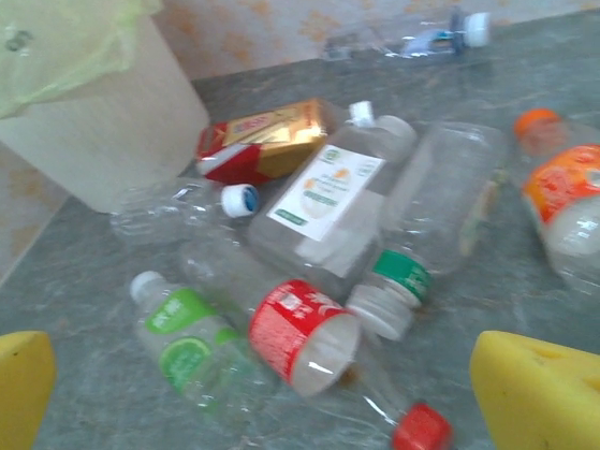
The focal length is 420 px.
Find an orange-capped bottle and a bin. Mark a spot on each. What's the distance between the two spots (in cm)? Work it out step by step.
Orange-capped bottle: pixel (569, 197), depth ≈ 24.3 cm
Bin: pixel (117, 121), depth ≈ 46.4 cm
Gap in the image plane ≈ 34.9 cm
Depth gap = 46.4 − 24.3 = 22.1 cm
Total distance = √(gap in the image plane² + depth gap²) = √(34.9² + 22.1²) = 41.3 cm
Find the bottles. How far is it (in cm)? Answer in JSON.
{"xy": [439, 197], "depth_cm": 28.6}
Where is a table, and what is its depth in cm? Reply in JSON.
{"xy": [74, 299], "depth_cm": 48.1}
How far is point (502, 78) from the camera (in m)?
0.40
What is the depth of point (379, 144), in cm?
34.6
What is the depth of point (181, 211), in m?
0.41
